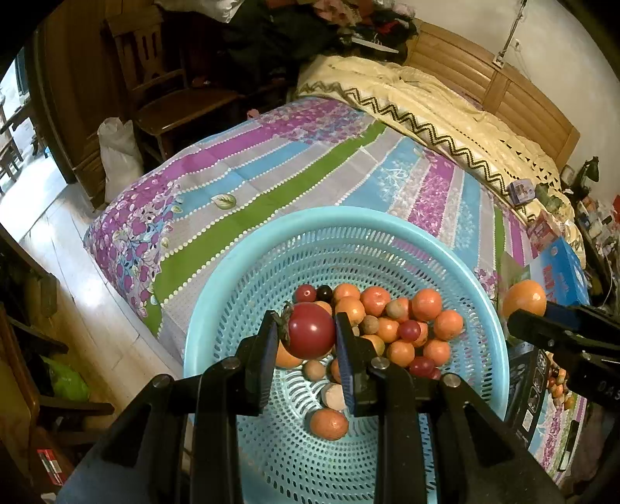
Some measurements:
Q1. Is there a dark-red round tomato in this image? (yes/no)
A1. yes

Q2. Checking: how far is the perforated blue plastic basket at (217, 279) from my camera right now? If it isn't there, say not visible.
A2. 7.4 in

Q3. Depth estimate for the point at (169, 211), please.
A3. 12.7 in

